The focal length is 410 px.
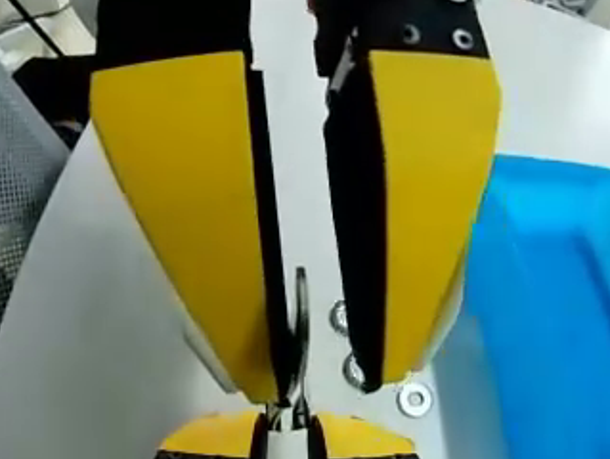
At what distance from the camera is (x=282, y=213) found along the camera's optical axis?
0.726 feet

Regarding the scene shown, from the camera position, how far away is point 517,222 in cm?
21.6

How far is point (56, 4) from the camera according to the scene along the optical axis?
2.43m

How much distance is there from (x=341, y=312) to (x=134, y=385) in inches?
3.87

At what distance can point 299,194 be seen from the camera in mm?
232

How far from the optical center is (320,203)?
0.751 feet

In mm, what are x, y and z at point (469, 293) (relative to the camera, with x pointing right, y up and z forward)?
(84, -32, 193)

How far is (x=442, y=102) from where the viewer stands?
0.05 meters

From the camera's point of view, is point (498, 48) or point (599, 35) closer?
point (498, 48)

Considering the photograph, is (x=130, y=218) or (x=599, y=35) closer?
(x=130, y=218)

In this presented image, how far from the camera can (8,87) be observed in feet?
0.65

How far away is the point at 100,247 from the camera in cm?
19.6

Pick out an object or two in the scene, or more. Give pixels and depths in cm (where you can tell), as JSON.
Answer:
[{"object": "washers", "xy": [413, 400], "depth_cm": 15.8}, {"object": "counter", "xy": [88, 396], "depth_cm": 14.5}, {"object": "blue container", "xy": [593, 320], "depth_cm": 18.5}, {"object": "thin tweezers", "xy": [301, 312]}]

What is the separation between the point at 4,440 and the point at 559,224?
12.72 inches

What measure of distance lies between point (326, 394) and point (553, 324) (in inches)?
5.05

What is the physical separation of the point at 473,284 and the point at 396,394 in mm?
69

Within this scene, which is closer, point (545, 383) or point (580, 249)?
point (545, 383)

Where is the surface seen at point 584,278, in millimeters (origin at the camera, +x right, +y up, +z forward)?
(171, -29, 204)
